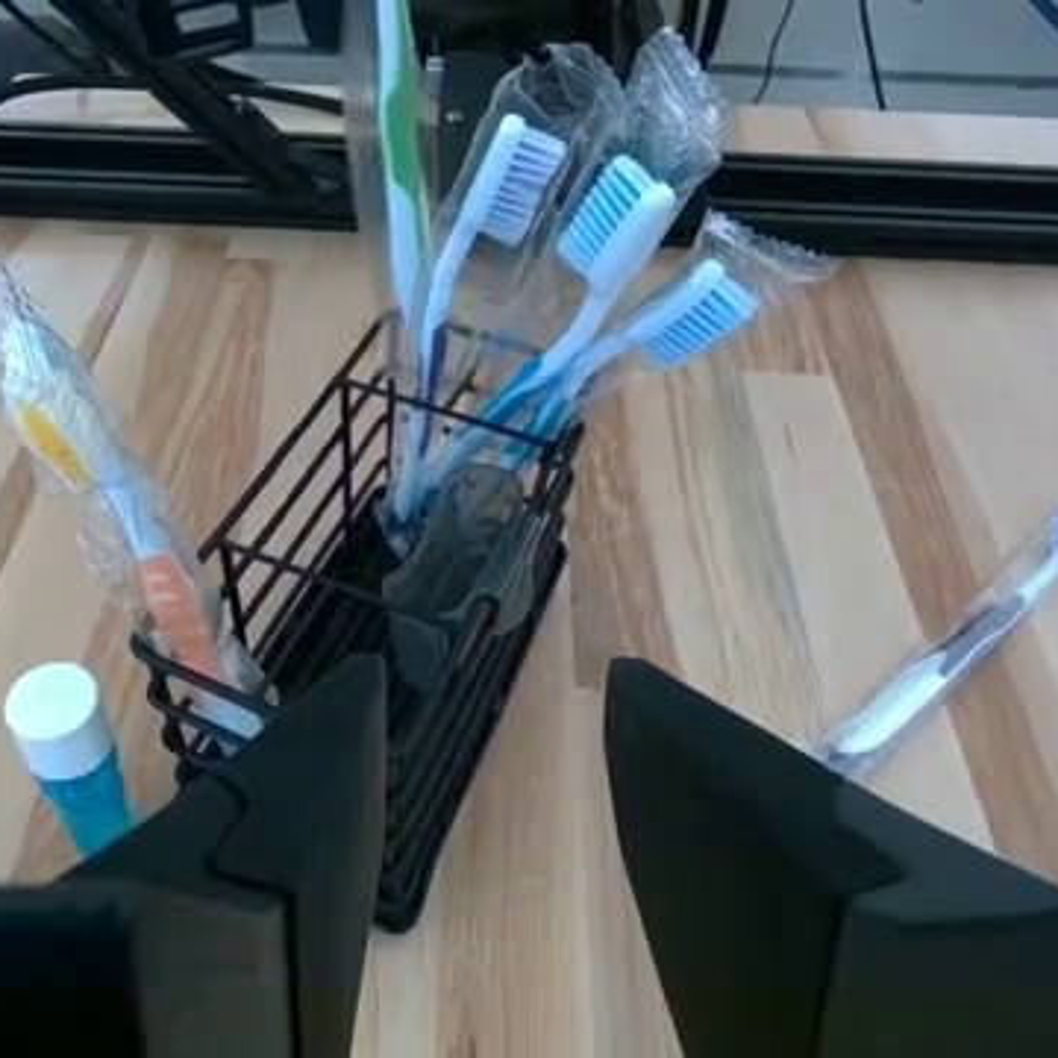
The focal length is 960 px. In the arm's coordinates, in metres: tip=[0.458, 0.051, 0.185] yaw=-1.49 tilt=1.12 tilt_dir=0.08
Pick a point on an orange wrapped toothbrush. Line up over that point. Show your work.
Orange wrapped toothbrush: pixel (69, 442)
Spot straight below the gripper: below the picture
Offset right in the picture ~ -0.069 m
Offset up in the picture ~ 0.063 m
Picture right, in the arm's axes = (cos(yaw), sin(yaw)) = (cos(-1.49), sin(-1.49)) = (0.081, -0.997)
Picture up, in the arm's axes = (-sin(yaw), cos(yaw)) = (0.997, 0.081)
Move = offset right * picture right + offset up * picture up = -0.069 * (0.081, -0.997) + 0.063 * (0.997, 0.081) = (0.057, 0.074) m
Target = tip + move = (0.458, 0.051) + (0.057, 0.074) = (0.515, 0.125) m
Distance to move = sqrt(0.057**2 + 0.074**2) = 0.093 m
Lined up already (within 0.02 m)? 0.093 >= 0.02, so no
